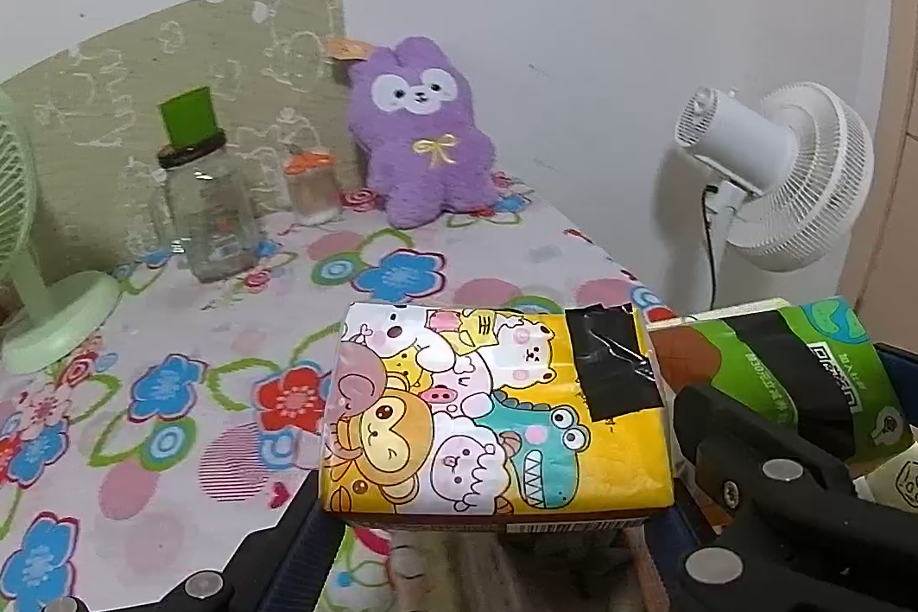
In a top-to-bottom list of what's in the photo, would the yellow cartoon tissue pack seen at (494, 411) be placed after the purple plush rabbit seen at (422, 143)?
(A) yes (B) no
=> A
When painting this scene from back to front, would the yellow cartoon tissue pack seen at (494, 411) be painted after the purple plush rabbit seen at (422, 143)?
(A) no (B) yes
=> B
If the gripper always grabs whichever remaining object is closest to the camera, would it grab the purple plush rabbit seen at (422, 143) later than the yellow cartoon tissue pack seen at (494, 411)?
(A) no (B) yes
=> B
